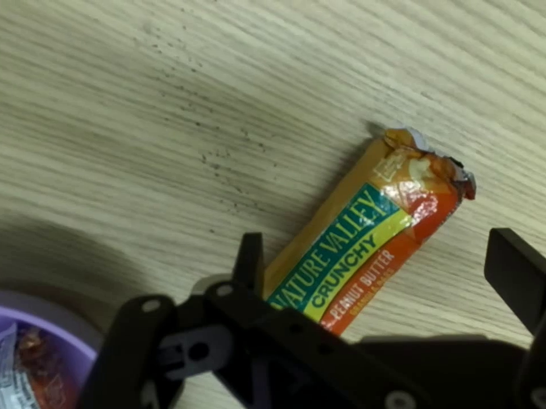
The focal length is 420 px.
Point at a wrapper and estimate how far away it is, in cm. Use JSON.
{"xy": [396, 197], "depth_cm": 15.9}
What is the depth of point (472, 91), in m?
0.179
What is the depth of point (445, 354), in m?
0.088
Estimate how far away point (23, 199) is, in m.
0.165
